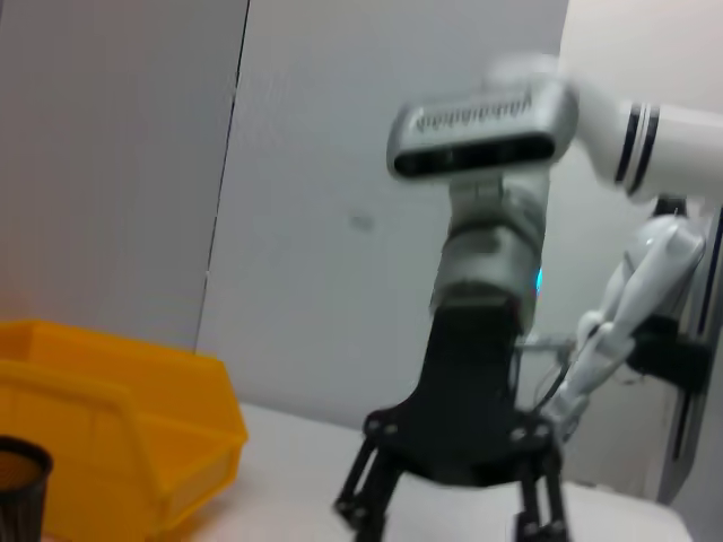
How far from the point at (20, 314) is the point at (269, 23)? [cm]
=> The segment joining the point at (269, 23) and the point at (20, 314) has a length of 50.8 centimeters.
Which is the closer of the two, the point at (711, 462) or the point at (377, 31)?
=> Of the point at (377, 31) and the point at (711, 462), the one nearer the lens is the point at (377, 31).
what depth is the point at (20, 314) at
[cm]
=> The distance between the lens and the point at (20, 314) is 59.9 centimeters.
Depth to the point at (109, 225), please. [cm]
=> Seen from the camera, the point at (109, 225) lies at a depth of 69.9 centimeters.
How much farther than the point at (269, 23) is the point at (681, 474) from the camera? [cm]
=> From the camera, the point at (681, 474) is more distant than the point at (269, 23) by 98.7 centimeters.
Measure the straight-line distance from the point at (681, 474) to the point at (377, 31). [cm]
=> The 3D distance between the point at (681, 474) and the point at (377, 31) comes to 158.3 centimeters.
